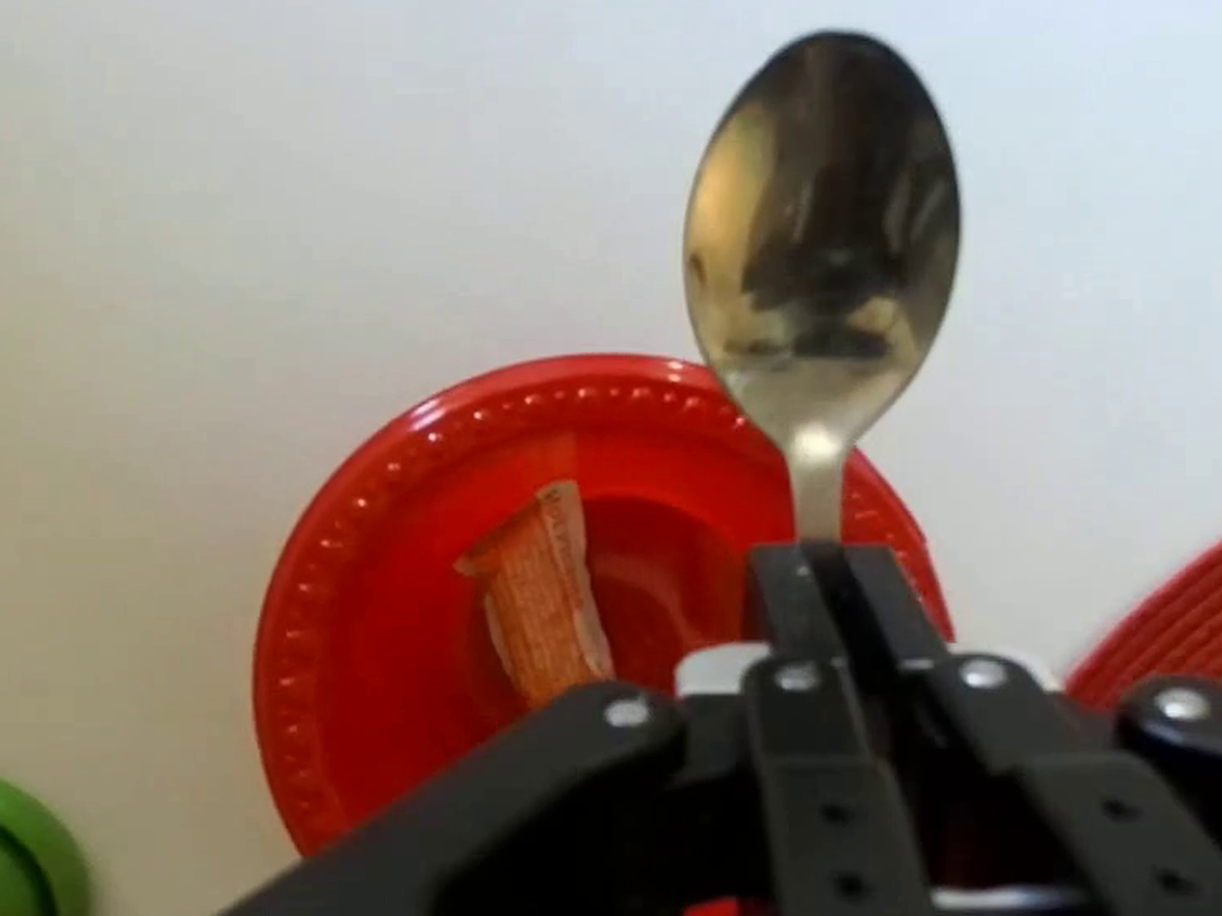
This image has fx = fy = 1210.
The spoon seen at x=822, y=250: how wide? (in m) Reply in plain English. In reality, the spoon seen at x=822, y=250 is 0.038 m wide.
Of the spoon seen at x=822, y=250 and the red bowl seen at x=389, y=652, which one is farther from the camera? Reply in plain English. Of the red bowl seen at x=389, y=652 and the spoon seen at x=822, y=250, the more distant from the viewpoint is the red bowl.
